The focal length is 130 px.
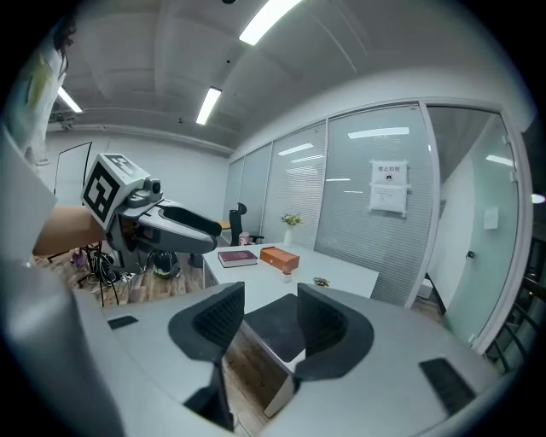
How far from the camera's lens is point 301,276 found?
0.700 m

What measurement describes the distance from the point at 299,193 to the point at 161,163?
3515 mm

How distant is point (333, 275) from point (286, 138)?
6.632ft

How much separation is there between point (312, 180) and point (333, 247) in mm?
819

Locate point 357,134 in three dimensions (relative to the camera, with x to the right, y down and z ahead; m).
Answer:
(0.928, -0.909, 1.062)

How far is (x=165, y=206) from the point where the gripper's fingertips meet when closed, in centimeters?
17.9

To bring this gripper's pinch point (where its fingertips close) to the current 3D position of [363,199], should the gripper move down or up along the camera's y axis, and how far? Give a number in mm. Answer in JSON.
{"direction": "up", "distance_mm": 251}

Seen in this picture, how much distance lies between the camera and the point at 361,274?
2.501 feet

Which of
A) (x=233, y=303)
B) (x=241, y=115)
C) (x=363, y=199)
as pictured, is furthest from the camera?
(x=241, y=115)

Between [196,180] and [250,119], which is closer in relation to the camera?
[250,119]

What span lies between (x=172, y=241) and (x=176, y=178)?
378.9cm

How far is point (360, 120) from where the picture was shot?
1021mm

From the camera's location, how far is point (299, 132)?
1.663 metres

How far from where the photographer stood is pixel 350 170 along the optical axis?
115.6 centimetres

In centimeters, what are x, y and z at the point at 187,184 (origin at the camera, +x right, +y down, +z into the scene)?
(-224.3, -95.3, 306.4)

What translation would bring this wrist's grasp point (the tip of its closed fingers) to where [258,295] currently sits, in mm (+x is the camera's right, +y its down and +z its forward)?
(-41, 262, 384)

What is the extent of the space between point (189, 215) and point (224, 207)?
3656mm

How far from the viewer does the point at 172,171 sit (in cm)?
280.1

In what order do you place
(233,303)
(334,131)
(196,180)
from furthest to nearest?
1. (196,180)
2. (334,131)
3. (233,303)

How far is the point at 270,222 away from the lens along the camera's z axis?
2.064 metres

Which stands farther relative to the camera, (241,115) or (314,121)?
(241,115)

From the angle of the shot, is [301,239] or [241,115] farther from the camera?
[241,115]

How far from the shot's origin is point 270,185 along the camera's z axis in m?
2.108

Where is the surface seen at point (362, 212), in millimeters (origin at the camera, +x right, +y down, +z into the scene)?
(873, -68, 1074)

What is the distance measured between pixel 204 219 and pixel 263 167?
91.10 inches

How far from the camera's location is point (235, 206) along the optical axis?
3111 millimetres

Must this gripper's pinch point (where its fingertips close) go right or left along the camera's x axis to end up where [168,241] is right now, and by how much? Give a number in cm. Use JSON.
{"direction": "left", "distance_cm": 11.8}
